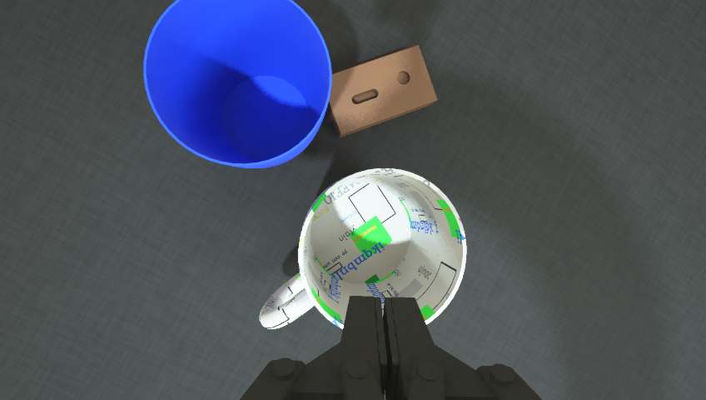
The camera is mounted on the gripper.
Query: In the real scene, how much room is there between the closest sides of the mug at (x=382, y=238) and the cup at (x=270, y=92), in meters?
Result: 0.022 m
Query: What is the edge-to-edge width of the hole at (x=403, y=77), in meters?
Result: 0.009 m
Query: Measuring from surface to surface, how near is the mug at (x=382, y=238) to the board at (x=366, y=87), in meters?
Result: 0.029 m
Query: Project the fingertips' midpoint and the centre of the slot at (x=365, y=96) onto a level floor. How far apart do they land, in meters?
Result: 0.097 m
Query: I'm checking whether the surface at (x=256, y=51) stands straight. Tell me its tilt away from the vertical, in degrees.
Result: 6°
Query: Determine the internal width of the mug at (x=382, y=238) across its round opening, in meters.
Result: 0.079 m
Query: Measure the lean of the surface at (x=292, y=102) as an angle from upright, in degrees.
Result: 90°
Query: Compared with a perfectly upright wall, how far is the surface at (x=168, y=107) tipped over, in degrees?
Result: 1°
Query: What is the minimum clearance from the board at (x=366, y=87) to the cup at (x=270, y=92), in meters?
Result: 0.010 m
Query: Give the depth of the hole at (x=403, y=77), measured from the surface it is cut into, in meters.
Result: 0.004 m
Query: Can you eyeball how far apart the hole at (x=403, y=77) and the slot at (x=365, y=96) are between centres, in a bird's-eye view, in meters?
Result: 0.028 m
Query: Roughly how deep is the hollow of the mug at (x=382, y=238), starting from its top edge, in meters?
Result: 0.078 m
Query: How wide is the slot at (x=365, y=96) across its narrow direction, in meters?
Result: 0.006 m
